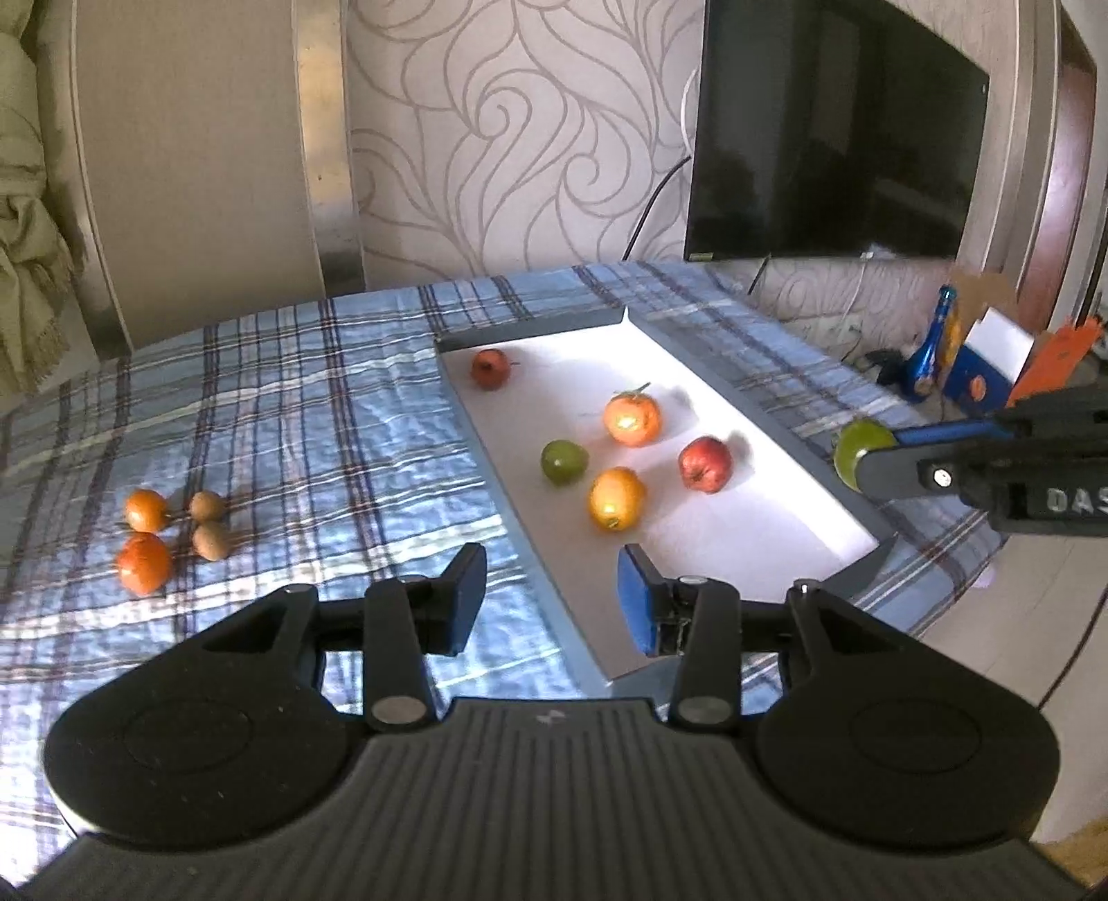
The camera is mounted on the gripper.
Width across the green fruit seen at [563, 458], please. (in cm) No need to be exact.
3 cm.
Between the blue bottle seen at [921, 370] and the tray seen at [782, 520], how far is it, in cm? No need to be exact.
112 cm.
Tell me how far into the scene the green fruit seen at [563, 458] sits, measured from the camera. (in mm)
308 mm.
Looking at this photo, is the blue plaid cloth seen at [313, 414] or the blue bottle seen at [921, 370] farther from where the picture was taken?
The blue bottle.
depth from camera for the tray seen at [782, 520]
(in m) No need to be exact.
0.29 m.
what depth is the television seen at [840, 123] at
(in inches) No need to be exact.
26 in.
